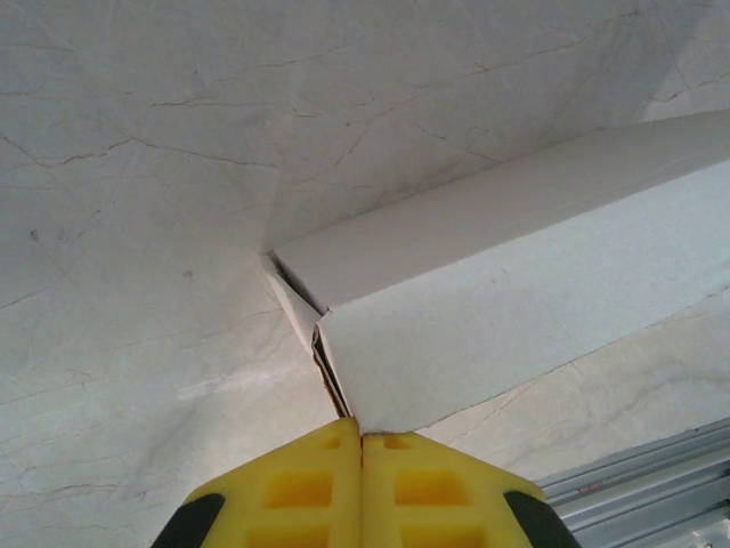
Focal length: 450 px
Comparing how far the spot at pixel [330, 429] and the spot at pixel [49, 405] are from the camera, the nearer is the spot at pixel [330, 429].
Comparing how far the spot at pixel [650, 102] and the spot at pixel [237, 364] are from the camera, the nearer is the spot at pixel [237, 364].
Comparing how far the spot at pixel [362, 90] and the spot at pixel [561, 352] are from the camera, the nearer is the spot at pixel [561, 352].
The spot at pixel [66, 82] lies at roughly 17.1 centimetres from the camera.
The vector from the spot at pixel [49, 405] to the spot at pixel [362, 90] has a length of 19.8 centimetres.
